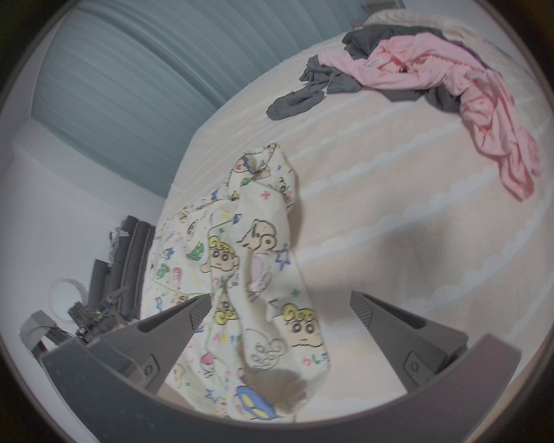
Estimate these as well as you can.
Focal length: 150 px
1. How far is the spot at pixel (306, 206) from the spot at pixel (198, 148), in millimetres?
715 mm
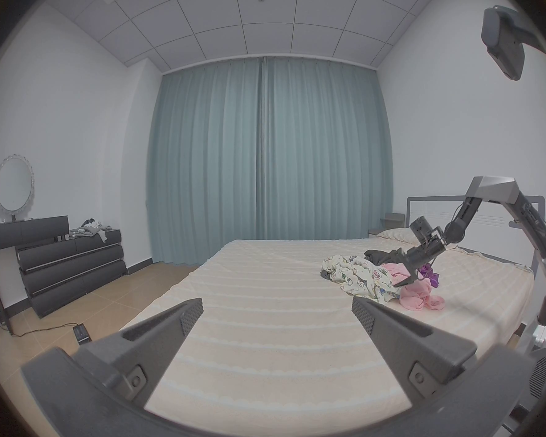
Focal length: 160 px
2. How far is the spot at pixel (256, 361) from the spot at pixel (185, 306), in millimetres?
328 mm
